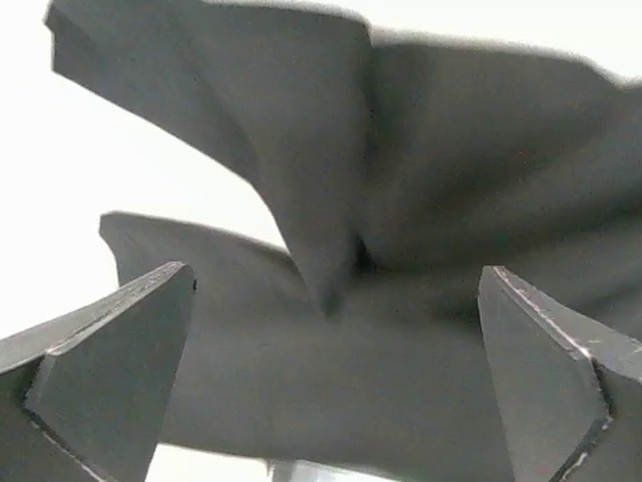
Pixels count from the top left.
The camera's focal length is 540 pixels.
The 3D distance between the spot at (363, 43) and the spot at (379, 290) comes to 5.0 inches.
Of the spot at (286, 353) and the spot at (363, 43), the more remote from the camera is the spot at (286, 353).
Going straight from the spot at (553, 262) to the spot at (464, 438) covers 5.6 inches.
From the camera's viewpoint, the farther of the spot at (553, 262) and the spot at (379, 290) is the spot at (379, 290).
